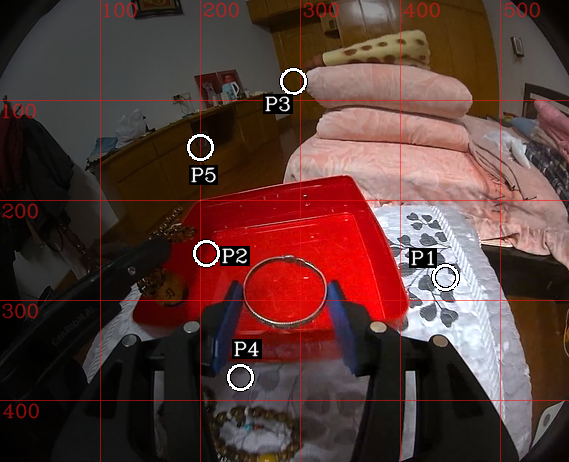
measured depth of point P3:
123.5 inches
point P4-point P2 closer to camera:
point P4
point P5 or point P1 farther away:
point P5
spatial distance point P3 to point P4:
159.9 inches
